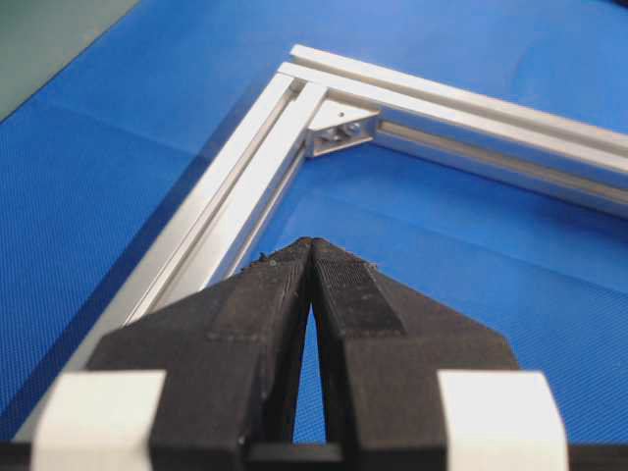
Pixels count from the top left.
When the spot at (291, 167) and the spot at (384, 287) are compared by distance to the camera, the closer is the spot at (384, 287).
A string stretched from the spot at (291, 167) to the spot at (470, 269) would measure 0.099 metres.
The camera sees the spot at (58, 221) at a depth of 0.288 metres.
The spot at (470, 269) is at a depth of 0.288 metres.
The spot at (230, 287) sits 0.107 metres from the camera.
The z-distance from the camera to the spot at (18, 296) is 0.259 metres.
